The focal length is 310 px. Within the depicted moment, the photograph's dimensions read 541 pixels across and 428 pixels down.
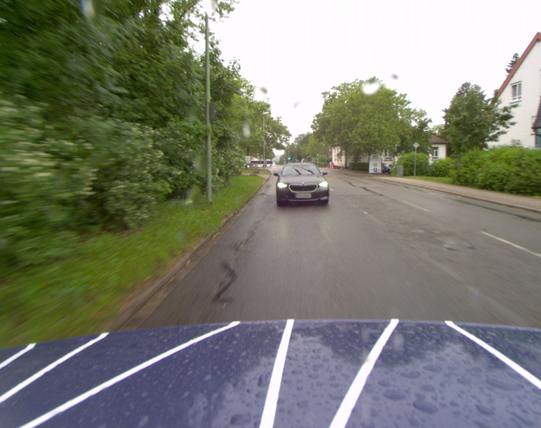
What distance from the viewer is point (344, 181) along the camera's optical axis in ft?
79.5

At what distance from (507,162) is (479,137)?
4.27m

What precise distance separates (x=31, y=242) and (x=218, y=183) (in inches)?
336

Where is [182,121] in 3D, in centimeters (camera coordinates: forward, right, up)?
(938, -269, 287)

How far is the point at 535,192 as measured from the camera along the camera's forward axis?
1175cm

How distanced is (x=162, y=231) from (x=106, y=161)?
6.69 feet

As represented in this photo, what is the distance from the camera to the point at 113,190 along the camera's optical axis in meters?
5.95

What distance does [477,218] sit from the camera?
875 centimetres

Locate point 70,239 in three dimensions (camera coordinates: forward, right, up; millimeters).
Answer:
(5126, -3059, -352)

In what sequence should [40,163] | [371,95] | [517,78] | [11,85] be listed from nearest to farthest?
[40,163] → [11,85] → [517,78] → [371,95]

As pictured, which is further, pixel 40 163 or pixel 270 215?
pixel 270 215

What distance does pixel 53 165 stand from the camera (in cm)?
426

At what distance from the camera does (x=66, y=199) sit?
151 inches

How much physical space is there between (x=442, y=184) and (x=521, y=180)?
24.5 feet

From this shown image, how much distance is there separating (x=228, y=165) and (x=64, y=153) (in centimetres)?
930

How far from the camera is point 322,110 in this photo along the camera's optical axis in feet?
162

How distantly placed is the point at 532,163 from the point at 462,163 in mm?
5106

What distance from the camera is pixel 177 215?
25.9 feet

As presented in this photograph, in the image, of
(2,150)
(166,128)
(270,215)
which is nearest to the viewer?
(2,150)

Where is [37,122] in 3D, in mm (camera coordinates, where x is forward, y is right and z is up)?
(3883, -2850, 1149)

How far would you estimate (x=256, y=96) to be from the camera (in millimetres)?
46816

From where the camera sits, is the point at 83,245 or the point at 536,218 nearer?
the point at 83,245

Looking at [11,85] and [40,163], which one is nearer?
[40,163]
